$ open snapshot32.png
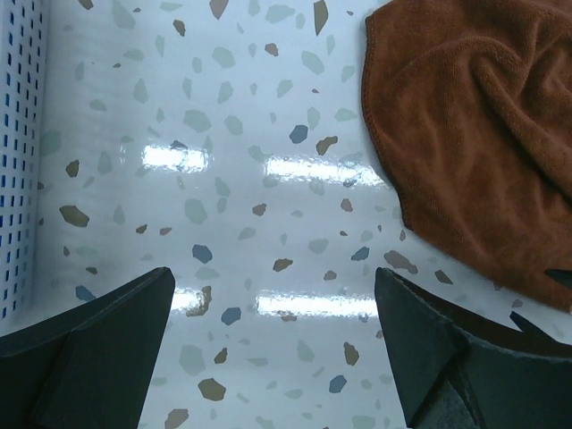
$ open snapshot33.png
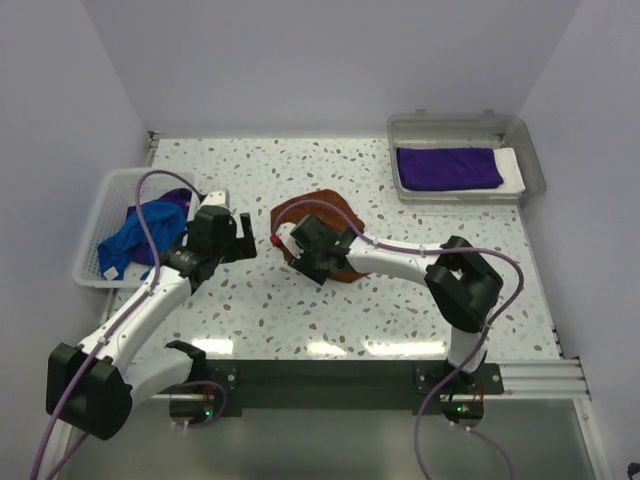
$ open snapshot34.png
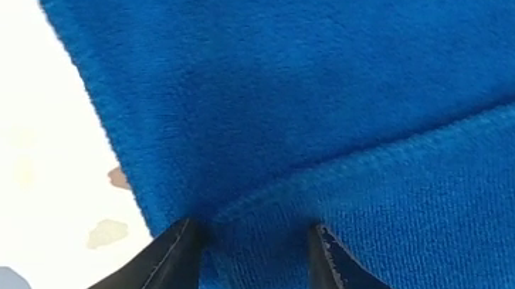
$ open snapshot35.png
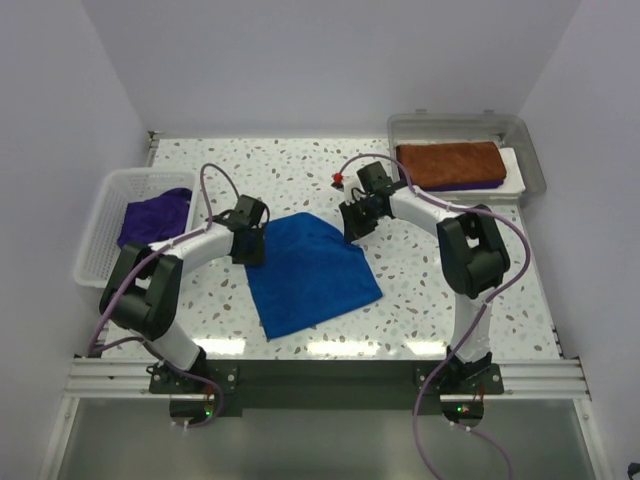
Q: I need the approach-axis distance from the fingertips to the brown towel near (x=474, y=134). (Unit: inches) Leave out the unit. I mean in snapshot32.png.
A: 5.7
